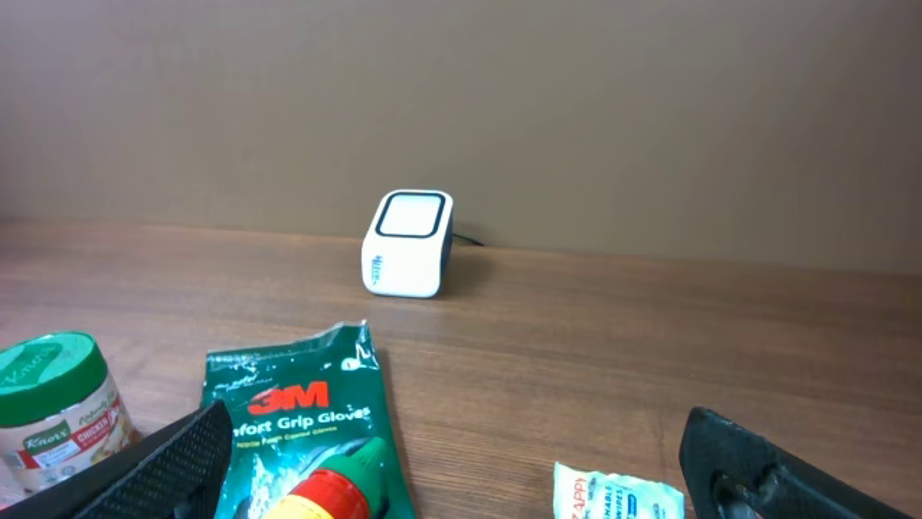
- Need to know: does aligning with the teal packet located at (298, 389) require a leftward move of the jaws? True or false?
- true
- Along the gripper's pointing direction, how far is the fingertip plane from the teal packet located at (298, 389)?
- about 8 inches
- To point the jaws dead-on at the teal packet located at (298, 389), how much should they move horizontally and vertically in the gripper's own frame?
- left 5 inches and down 7 inches
